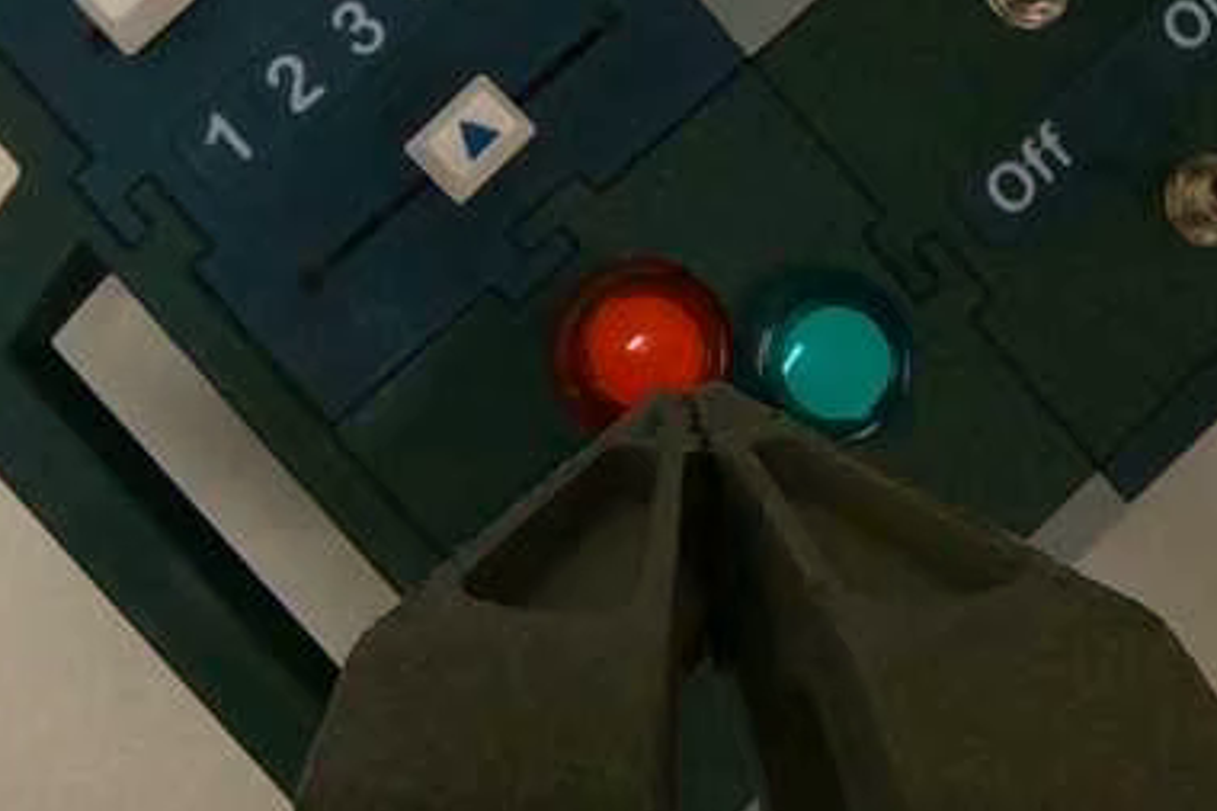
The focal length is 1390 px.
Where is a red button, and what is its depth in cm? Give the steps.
Pixel: (642, 344)
Opposite edges: (560, 370), (715, 308)
Span in pixels = √((715 - 560)² + (370 - 308)²) = 167 px
Real span ≈ 2.9 cm
Depth = focal length · real span / span in pixels = 1390 · 2.9 / 167 = 24.1 cm
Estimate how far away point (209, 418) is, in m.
0.303
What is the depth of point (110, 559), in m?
0.234
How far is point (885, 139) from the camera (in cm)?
25.3
